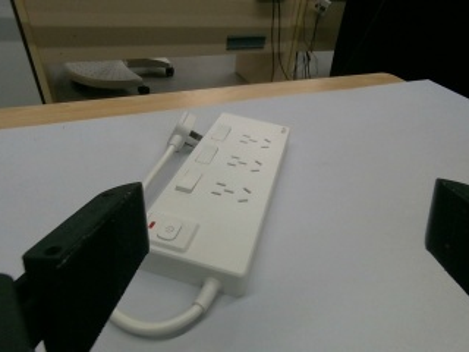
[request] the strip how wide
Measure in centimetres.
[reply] about 8.6 centimeters
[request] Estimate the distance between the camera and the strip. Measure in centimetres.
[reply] about 28.1 centimeters
